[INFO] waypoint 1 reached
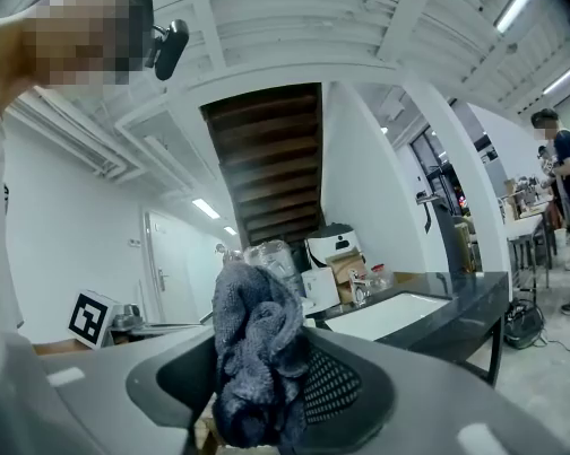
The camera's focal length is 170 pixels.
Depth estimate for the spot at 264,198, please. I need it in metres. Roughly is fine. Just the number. 2.5
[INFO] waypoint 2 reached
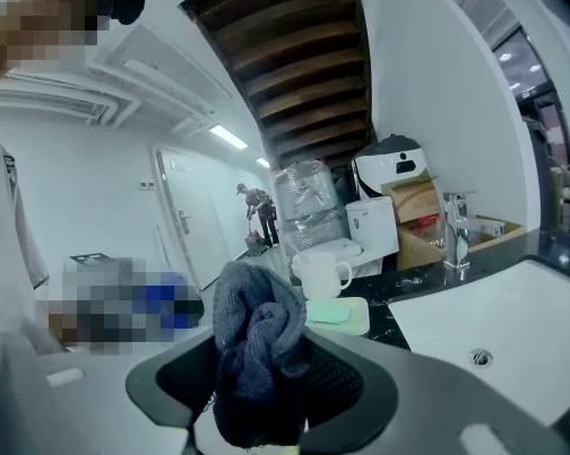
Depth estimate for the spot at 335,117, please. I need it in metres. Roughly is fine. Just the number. 1.7
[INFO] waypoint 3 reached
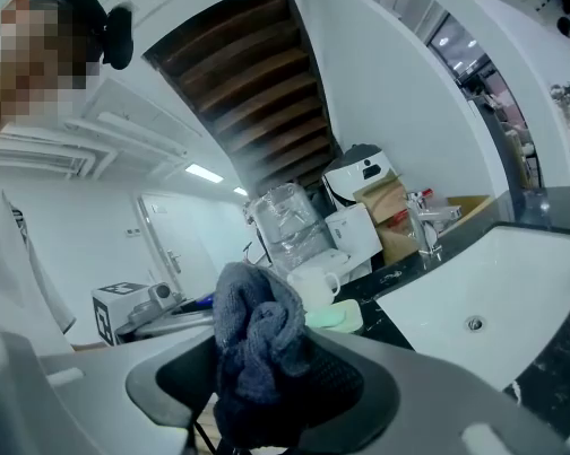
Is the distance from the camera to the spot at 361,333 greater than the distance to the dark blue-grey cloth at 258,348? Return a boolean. True
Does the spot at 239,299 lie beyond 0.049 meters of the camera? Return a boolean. True
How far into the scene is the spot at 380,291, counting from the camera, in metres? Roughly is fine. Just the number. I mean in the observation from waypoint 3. 0.4
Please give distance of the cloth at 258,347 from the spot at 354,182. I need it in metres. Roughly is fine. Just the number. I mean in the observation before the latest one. 1.6
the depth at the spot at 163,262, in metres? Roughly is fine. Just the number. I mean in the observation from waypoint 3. 1.8
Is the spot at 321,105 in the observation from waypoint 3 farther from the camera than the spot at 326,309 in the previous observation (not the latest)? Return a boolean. True
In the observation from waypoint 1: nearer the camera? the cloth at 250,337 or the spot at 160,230 cloth at 250,337
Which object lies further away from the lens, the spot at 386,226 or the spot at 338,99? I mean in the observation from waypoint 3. spot at 338,99
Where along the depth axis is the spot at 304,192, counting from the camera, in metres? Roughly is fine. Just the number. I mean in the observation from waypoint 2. 1.4
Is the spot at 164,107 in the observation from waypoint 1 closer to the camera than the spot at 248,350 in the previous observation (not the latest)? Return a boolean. False
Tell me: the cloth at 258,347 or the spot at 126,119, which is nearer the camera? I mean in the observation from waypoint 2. cloth at 258,347
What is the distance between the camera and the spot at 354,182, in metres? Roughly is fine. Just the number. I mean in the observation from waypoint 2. 1.5
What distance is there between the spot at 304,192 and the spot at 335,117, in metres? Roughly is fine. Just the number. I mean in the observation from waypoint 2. 1.1
